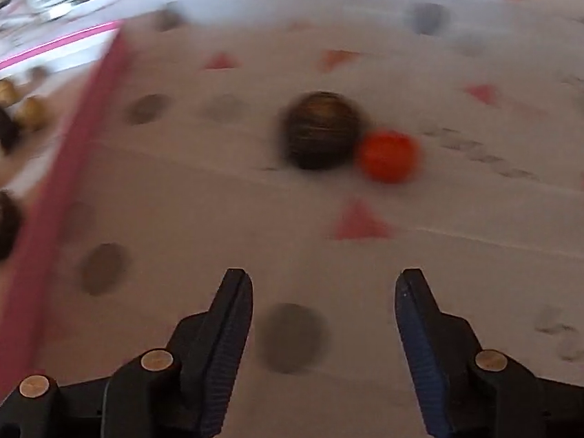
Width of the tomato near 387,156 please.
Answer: 3.1 cm.
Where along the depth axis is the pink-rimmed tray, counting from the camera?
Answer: 14.0 cm.
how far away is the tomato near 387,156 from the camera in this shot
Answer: 20.5 cm.
